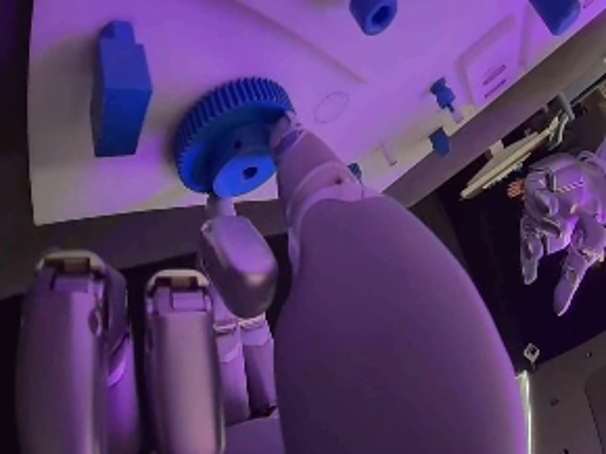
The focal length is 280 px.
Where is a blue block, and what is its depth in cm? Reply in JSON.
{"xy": [118, 91], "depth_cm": 5.4}
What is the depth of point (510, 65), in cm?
18.9
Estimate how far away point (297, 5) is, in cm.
7.5
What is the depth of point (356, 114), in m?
0.171
